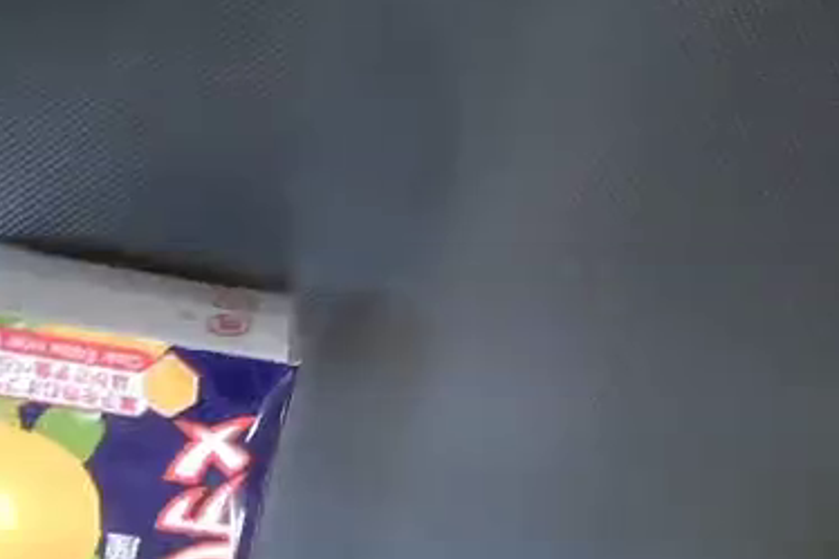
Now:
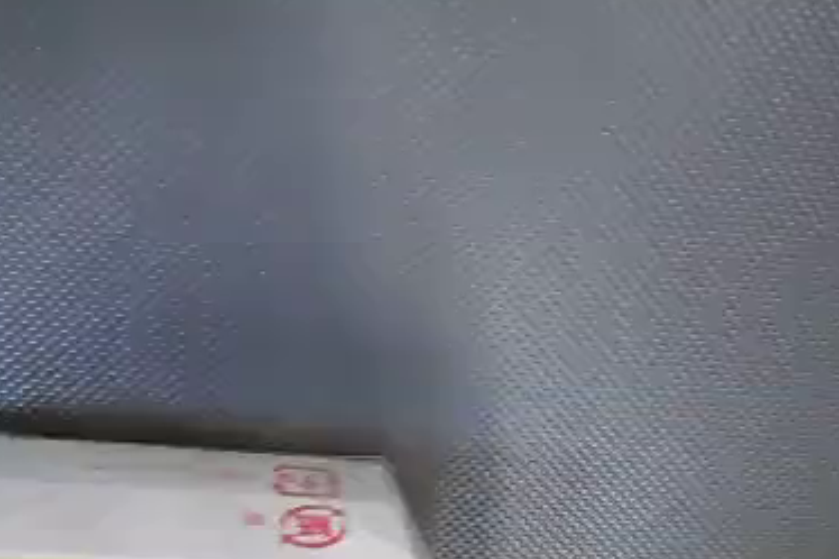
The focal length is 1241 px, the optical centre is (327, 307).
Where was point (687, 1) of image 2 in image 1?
out of view
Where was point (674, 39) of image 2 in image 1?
out of view
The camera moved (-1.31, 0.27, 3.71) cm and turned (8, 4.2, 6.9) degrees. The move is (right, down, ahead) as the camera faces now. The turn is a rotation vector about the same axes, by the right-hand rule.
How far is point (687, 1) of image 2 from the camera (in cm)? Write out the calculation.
In image 1: out of view, so can't triangulate
Depth by eye ≈ 11.3 cm
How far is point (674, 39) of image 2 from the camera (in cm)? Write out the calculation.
In image 1: out of view, so can't triangulate
Depth by eye ≈ 11.4 cm
